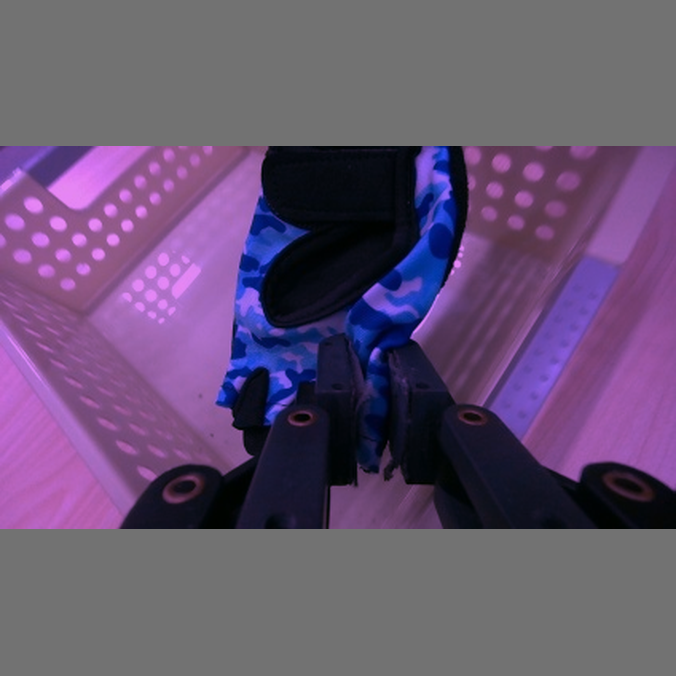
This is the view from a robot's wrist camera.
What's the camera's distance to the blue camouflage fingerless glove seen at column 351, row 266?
3.8 inches.

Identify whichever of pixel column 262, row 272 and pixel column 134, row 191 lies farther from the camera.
Pixel column 134, row 191.

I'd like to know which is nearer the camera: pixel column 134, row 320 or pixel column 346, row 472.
Pixel column 346, row 472.

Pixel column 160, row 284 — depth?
10.0 inches.

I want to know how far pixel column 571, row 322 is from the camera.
3.7 inches.

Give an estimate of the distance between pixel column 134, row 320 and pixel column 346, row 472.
9.0 inches.

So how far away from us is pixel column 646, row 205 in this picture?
4.1 inches.

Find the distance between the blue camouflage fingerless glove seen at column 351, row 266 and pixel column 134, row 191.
9.3 inches.

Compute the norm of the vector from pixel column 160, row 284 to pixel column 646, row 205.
10.7 inches.

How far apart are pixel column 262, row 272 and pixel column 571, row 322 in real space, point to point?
3.5 inches.

